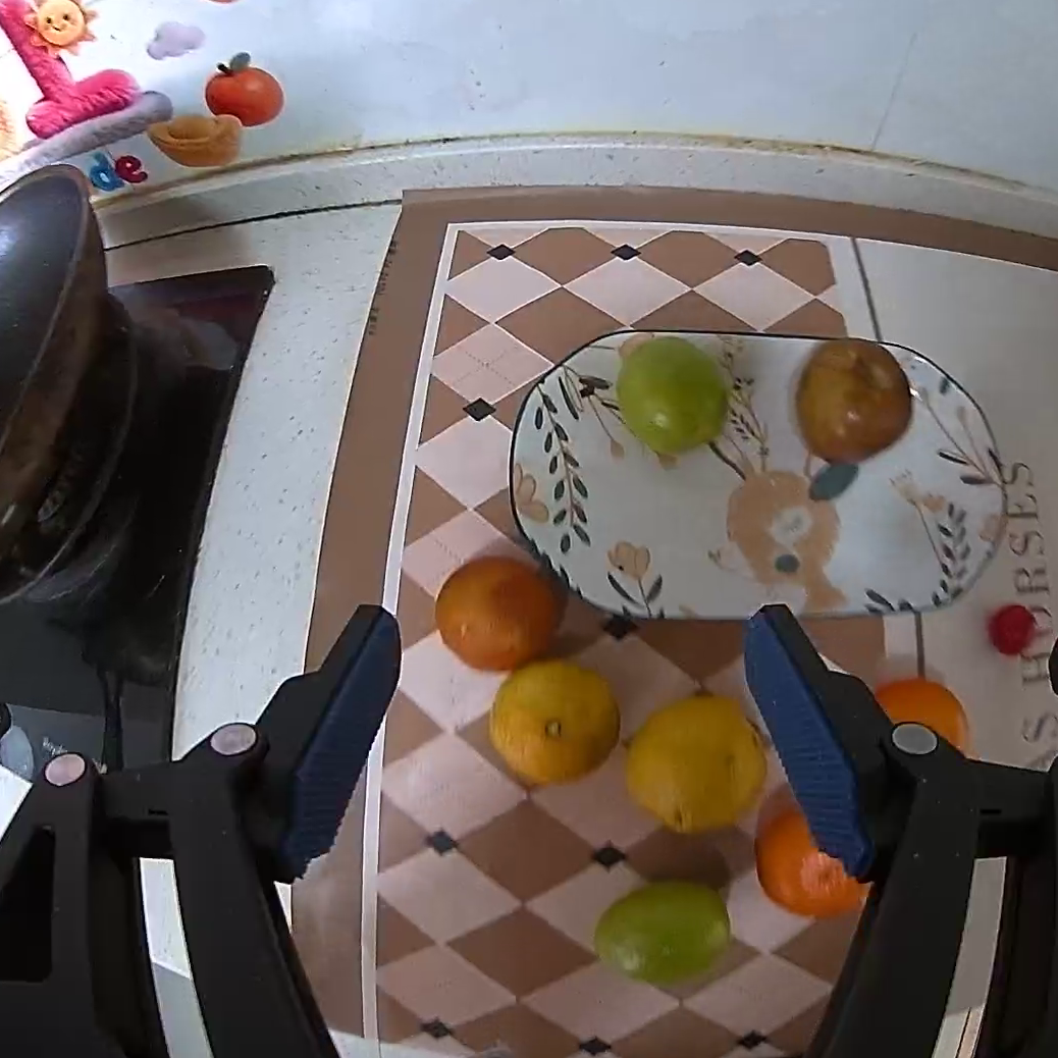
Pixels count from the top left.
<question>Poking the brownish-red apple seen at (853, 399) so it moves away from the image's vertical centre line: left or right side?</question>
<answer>left</answer>
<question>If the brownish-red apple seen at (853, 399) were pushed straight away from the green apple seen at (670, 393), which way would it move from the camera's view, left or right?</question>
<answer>right</answer>
